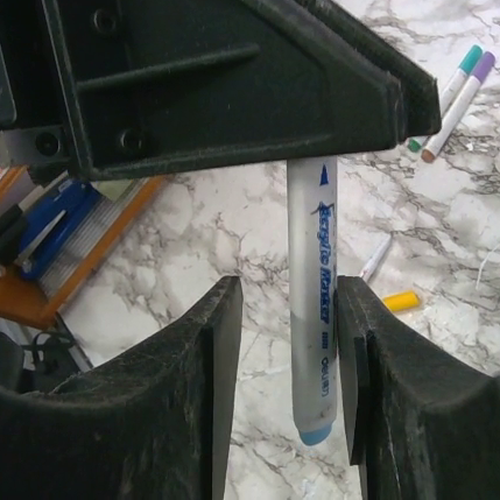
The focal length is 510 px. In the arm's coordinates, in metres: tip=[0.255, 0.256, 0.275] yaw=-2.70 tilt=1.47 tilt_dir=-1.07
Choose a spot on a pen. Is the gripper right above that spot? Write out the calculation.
Pen: pixel (315, 267)
Where the gripper would land: (480, 434)
Offset right in the picture ~ 0.014 m (as if seen from straight overhead; perspective puts the point's pixel left of the landing spot)
Offset up in the picture ~ -0.003 m
Picture right, in the arm's axes = (cos(yaw), sin(yaw)) = (cos(-2.70), sin(-2.70)) = (-0.904, -0.427)
Picture up, in the arm's axes = (-sin(yaw), cos(yaw)) = (0.427, -0.904)
Move = offset right * picture right + offset up * picture up = 0.014 * (-0.904, -0.427) + (-0.003) * (0.427, -0.904) = (-0.014, -0.003) m
New position = tip + move = (0.255, 0.256) + (-0.014, -0.003) = (0.241, 0.253) m
Distance to move = sqrt((-0.014)**2 + (-0.003)**2) = 0.014 m
Lined up (within 0.02 m)? 0.014 < 0.02, so yes
